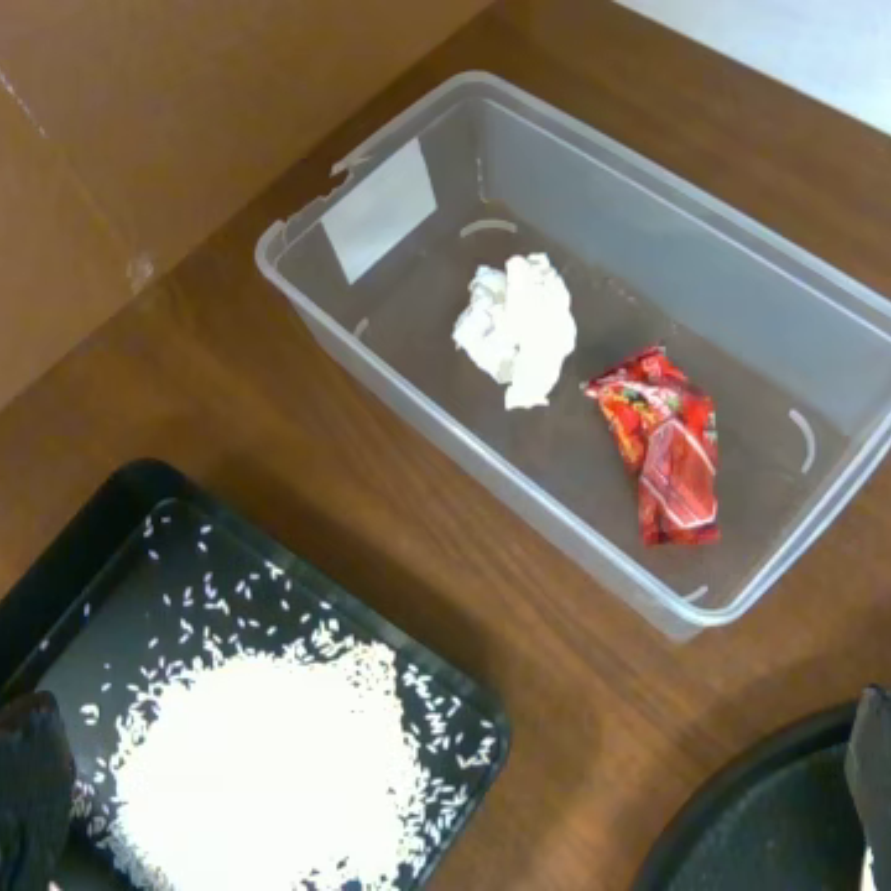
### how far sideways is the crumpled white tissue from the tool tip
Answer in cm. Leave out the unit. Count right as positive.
2.6

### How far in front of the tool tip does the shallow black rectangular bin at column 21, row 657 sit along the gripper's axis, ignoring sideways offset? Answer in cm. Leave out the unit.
27.9

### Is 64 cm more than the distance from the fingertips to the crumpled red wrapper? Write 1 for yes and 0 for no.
1

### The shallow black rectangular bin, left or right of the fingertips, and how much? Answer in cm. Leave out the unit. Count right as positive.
-25.2

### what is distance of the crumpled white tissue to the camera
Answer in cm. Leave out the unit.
47.1

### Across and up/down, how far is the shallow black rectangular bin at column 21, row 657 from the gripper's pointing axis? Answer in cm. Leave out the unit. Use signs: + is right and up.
(-25.2, -23.0)

